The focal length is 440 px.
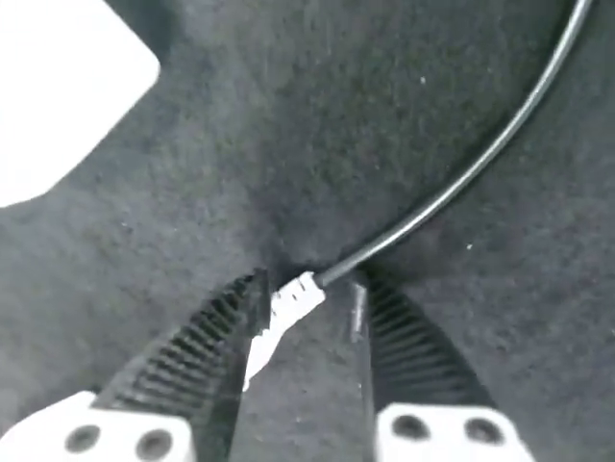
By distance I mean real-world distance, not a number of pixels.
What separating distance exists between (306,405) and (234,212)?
0.071 meters

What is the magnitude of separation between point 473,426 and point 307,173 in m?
0.066

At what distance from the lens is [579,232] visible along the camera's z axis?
10.7 centimetres

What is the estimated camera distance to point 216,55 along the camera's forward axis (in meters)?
0.104

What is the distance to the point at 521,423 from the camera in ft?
0.436

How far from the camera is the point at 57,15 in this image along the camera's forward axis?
0.101 meters

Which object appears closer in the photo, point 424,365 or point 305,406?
point 424,365

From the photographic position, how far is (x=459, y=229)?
4.38 inches

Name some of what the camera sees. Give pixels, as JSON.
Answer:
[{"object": "white block", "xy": [58, 107]}]

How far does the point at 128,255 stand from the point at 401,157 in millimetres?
85

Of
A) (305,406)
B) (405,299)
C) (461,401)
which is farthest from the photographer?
(305,406)

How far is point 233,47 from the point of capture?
4.04 inches

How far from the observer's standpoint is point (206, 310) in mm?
108

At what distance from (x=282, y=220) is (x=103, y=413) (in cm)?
6.1

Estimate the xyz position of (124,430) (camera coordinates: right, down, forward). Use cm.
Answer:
(-3.0, 3.5, 7.5)

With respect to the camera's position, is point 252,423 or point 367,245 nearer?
point 367,245

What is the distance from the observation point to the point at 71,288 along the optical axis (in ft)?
0.463

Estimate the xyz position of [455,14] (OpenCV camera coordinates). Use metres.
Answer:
(0.032, -0.044, 0.093)
